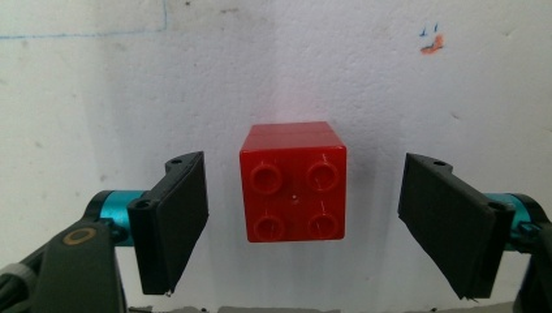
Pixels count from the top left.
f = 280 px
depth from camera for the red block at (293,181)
roughly 82 millimetres

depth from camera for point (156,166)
roughly 124 millimetres

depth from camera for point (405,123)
roughly 116 millimetres

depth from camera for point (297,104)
roughly 115 millimetres

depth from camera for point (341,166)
roughly 81 millimetres

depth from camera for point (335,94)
roughly 113 millimetres

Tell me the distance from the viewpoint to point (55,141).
roughly 122 millimetres

